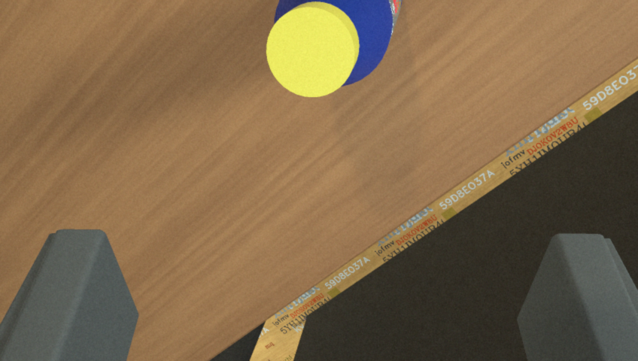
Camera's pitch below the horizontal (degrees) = 63
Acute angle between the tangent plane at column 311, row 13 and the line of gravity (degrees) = 90
